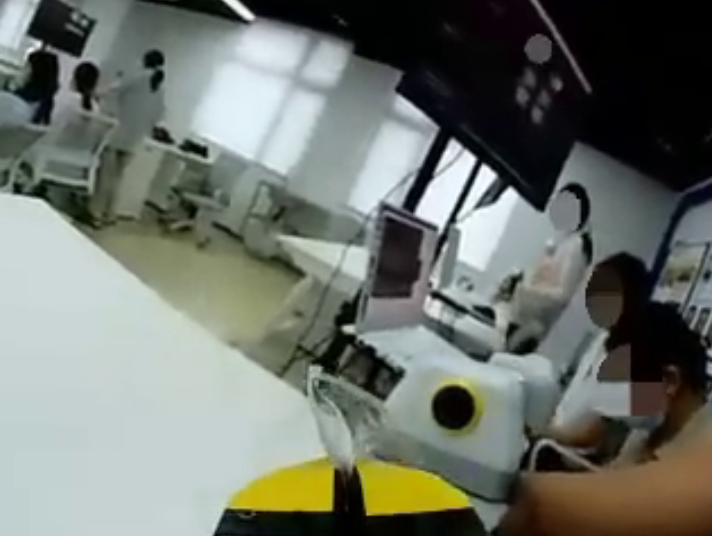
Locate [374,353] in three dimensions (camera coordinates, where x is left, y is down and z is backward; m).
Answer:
(-0.031, 0.149, -0.821)

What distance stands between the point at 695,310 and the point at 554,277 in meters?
1.201

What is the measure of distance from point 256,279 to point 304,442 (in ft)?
12.304

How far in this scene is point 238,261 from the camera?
4598 mm

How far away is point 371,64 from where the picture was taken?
191.88 inches

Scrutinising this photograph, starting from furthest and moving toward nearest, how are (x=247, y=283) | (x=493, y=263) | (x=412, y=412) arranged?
(x=493, y=263)
(x=247, y=283)
(x=412, y=412)

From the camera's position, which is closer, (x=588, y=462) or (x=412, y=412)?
(x=412, y=412)

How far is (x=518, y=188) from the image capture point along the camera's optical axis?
1.007 metres

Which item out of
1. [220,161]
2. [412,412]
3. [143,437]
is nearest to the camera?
[412,412]

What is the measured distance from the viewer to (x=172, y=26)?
211.22 inches

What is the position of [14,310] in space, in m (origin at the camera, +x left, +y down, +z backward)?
(0.470, 0.068, -0.539)

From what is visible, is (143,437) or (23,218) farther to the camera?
(23,218)

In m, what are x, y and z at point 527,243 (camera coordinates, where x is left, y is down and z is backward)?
(-1.640, -0.222, -4.373)

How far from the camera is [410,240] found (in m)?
0.993

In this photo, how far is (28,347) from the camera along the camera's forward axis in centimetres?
49.2

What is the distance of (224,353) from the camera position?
78.4 centimetres

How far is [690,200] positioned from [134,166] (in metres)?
4.961

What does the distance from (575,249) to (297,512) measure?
2605 mm

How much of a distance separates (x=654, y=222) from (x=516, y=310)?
8.523 ft

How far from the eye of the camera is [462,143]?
32.47 inches

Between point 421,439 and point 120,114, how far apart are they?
140.88 inches

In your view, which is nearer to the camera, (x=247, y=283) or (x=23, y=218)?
(x=23, y=218)

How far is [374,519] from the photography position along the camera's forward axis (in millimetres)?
79
